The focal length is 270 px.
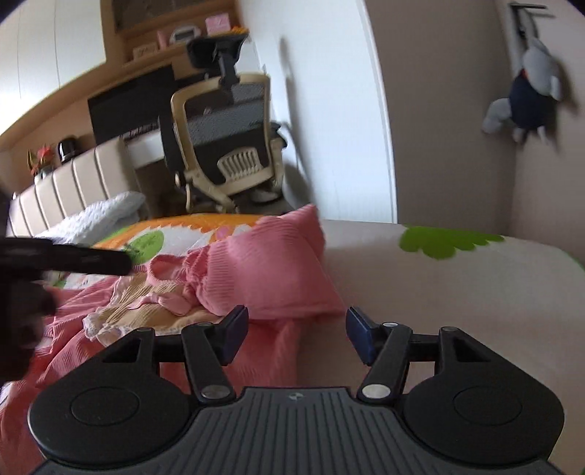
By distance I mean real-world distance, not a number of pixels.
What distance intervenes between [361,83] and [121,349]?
0.678m

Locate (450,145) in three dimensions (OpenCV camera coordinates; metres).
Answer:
(0.400, -0.269, 0.597)

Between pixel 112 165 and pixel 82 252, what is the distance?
150.3cm

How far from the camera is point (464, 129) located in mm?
587

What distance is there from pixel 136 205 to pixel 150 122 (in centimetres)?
75.6

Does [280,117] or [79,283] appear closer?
[79,283]

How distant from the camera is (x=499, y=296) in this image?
188 millimetres

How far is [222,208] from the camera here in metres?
1.120

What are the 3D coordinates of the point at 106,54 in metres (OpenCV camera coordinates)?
(-1.124, -1.149, 1.004)

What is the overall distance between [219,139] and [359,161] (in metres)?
0.646

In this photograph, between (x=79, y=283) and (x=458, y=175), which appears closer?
(x=79, y=283)

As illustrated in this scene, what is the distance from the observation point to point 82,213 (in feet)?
3.907

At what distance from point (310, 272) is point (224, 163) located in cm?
102.4

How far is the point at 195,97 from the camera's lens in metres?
0.869

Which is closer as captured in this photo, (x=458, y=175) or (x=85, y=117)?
(x=458, y=175)

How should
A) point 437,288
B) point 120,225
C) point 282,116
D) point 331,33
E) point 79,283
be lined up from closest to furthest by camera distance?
point 437,288
point 79,283
point 331,33
point 120,225
point 282,116

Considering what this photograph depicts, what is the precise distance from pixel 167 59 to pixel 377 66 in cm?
174.3

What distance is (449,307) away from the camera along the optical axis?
19.4 cm

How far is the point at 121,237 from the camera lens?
0.561m

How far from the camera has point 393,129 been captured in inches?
21.36

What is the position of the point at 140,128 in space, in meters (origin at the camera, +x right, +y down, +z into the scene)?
(-1.075, -0.837, 1.534)

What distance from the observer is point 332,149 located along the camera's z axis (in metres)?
0.881

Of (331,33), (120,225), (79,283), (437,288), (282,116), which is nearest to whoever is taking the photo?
(437,288)
